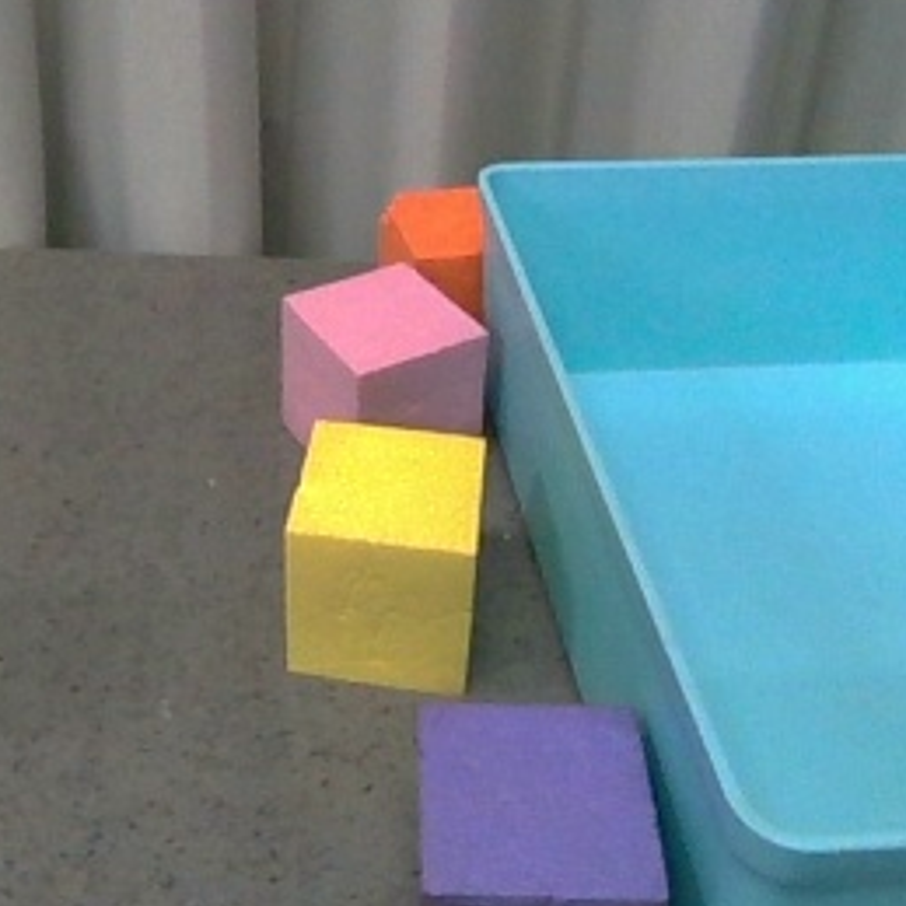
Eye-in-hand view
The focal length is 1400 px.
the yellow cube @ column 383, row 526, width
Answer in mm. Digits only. 57
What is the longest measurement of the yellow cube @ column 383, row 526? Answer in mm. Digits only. 83
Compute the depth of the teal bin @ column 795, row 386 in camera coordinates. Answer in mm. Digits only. 606
